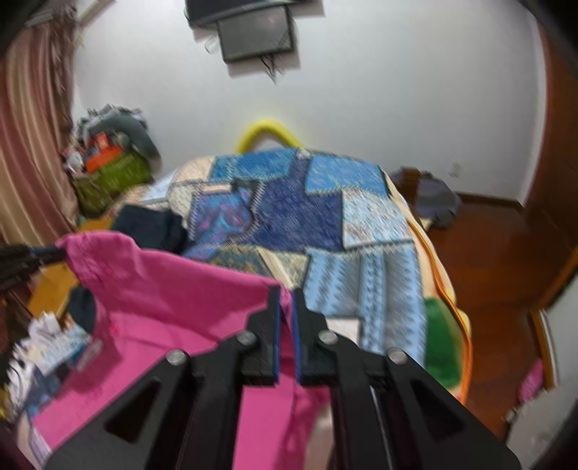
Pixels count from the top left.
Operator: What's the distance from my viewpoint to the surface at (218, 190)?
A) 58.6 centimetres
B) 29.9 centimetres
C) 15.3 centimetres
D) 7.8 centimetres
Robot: A) 58.6 centimetres
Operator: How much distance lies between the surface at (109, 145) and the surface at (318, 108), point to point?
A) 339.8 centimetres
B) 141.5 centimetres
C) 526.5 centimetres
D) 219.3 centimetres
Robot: B) 141.5 centimetres
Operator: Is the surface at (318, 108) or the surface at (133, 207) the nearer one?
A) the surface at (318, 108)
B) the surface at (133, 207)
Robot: B) the surface at (133, 207)
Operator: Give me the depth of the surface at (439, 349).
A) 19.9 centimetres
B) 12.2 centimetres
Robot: A) 19.9 centimetres
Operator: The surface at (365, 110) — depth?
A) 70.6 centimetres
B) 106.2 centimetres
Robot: B) 106.2 centimetres
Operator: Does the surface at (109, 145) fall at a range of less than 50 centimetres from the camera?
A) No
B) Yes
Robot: A) No
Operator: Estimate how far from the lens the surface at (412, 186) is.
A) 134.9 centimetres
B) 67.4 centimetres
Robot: B) 67.4 centimetres
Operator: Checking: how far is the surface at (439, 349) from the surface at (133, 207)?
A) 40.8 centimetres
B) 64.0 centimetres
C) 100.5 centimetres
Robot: B) 64.0 centimetres
